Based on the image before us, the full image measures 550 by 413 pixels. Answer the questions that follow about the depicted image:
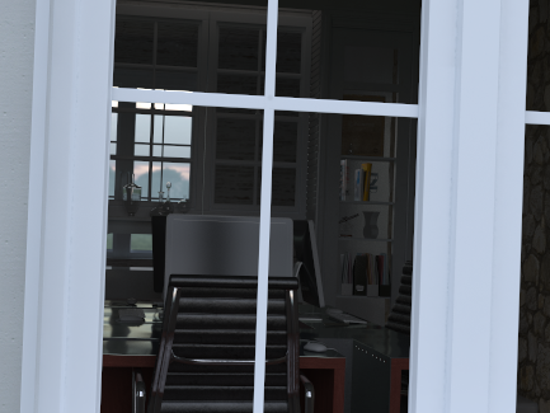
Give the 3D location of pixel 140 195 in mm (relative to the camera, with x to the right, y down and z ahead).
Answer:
(-904, -77, 7626)

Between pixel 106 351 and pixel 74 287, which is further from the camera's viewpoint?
pixel 106 351

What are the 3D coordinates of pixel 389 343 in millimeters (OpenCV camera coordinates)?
(454, 544, 4448)

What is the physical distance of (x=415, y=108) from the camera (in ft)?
6.55

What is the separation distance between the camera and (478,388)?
197 cm

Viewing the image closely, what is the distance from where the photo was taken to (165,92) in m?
1.93

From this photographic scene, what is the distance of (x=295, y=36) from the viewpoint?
800cm

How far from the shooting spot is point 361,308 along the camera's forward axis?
932cm

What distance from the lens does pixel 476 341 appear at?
1.97 meters

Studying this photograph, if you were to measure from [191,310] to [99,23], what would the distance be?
184 centimetres

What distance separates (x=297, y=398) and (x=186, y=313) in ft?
1.59

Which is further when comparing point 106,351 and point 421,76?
point 106,351

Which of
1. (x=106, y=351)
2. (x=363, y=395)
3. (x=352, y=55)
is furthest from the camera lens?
(x=352, y=55)

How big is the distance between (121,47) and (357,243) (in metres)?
2.84

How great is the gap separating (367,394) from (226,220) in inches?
33.8

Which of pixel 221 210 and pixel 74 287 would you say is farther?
pixel 221 210

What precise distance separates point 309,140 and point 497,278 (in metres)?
6.00

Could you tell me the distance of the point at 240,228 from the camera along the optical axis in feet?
14.1

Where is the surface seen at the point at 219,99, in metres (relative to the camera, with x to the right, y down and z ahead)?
(-0.10, -0.18, 1.94)

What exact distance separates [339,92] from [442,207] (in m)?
5.76

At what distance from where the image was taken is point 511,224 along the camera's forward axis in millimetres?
1996

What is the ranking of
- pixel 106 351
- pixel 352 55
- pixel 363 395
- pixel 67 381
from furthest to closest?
pixel 352 55, pixel 363 395, pixel 106 351, pixel 67 381

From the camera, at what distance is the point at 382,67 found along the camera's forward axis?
888cm
